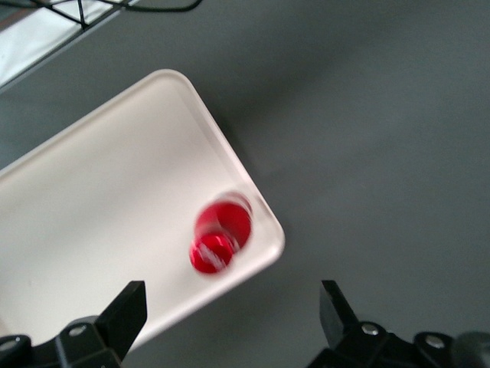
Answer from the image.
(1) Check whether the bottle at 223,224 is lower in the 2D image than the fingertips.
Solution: No.
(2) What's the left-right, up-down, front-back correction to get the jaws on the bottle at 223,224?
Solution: The move is 9 millimeters left, 15 millimeters up and 69 millimeters forward.
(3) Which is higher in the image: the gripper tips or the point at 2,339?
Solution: The gripper tips are higher in the image.
